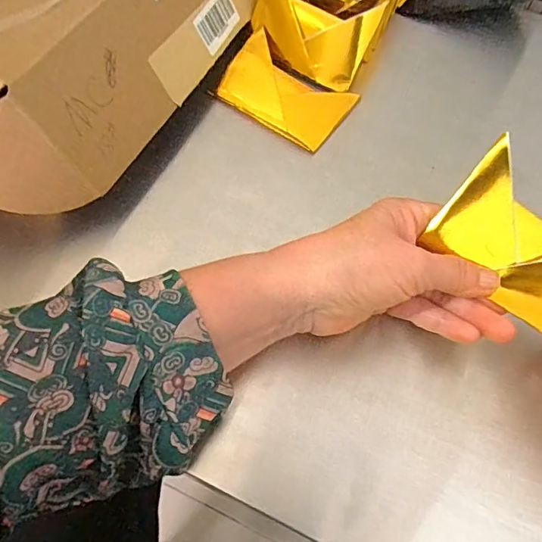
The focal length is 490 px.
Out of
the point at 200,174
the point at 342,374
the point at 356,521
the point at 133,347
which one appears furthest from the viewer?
the point at 200,174

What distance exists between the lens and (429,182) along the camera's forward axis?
367mm

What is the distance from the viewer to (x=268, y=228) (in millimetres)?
347

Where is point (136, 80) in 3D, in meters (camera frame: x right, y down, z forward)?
(-0.091, -0.128, 0.329)

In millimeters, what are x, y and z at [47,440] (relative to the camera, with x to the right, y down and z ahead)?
(-103, 79, 226)

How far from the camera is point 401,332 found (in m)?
0.328

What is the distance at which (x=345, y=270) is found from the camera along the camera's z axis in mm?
251

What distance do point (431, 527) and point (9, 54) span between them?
34.8 centimetres

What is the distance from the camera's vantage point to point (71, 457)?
240 mm

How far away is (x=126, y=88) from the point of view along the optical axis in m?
0.325

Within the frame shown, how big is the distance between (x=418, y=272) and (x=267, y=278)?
3.09 inches

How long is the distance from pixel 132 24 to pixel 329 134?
0.161 m

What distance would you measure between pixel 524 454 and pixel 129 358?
0.226m

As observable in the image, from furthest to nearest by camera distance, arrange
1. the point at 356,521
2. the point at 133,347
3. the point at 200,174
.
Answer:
the point at 200,174 > the point at 356,521 > the point at 133,347

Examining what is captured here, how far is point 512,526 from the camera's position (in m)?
0.264

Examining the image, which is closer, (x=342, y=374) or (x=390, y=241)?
(x=390, y=241)

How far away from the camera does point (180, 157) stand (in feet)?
1.263

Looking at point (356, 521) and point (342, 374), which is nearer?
point (356, 521)

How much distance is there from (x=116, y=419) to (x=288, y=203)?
0.627 ft

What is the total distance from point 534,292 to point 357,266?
0.129 m

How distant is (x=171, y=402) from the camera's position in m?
0.245

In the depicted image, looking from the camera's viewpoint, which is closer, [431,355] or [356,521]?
[356,521]

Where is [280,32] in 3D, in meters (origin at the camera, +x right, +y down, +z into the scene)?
(0.008, -0.195, 0.399)
